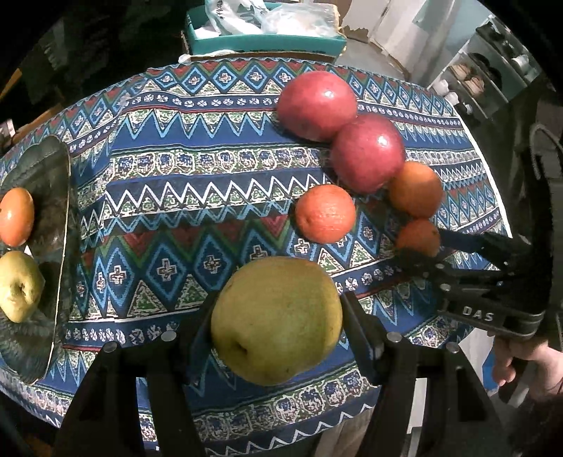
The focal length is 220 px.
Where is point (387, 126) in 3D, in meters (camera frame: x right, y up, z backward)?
(0.091, 0.094, -0.149)

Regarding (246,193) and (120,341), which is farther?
(246,193)

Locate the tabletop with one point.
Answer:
(197, 197)

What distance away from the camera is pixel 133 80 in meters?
0.17

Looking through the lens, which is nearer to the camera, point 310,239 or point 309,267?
point 309,267

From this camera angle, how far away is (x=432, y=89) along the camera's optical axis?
73.2 cm

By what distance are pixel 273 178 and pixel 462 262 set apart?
263mm

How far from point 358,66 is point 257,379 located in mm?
1469

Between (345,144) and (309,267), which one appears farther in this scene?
(345,144)

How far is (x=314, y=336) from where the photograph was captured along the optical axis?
0.08 metres

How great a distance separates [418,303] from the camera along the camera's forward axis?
0.17 meters

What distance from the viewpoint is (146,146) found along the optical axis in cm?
14.6

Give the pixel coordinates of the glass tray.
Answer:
[53, 197]

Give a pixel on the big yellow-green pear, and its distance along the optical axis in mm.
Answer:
(278,316), 78 mm

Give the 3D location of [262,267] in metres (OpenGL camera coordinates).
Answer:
(-0.008, -0.014, -0.098)

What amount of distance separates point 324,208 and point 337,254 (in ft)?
0.17

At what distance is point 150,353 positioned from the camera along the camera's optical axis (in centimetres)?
6.3

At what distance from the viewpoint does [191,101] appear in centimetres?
18.0

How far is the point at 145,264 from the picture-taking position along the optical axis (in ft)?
0.41

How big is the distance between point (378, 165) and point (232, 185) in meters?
0.12
